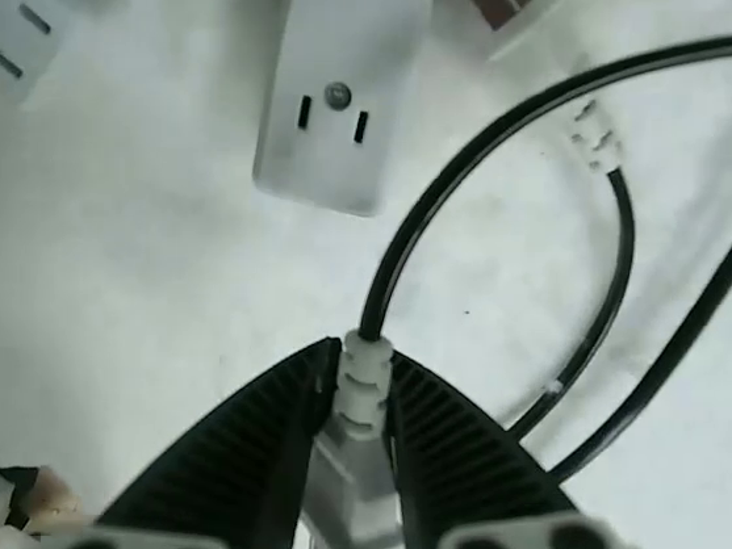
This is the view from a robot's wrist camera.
Input: From where this photo was taken, how far away is the outlet socket @ [338, 93]? Roughly is fine.
Output: 12 centimeters
Input: Find the real distance, not the image one, between the outlet socket @ [338, 93] and the two-prong plug @ [348, 494]. Roughly is fine.
Output: 8 centimeters
Input: Find the depth of the two-prong plug @ [348, 494]. Roughly is fine.
Output: 12 centimeters
Input: How far away from the viewer does pixel [442, 96] sit? Roughly is fine.
Output: 14 centimeters
Input: Which one is more in the foreground, pixel [242, 495] or pixel [93, 104]?
Output: pixel [242, 495]
Input: What distance separates pixel [45, 281] from the camera? Roughly is fine.
Output: 17 centimeters
Input: Give the depth of pixel [132, 317] relative to the camera. Roughly is fine.
Output: 18 centimeters
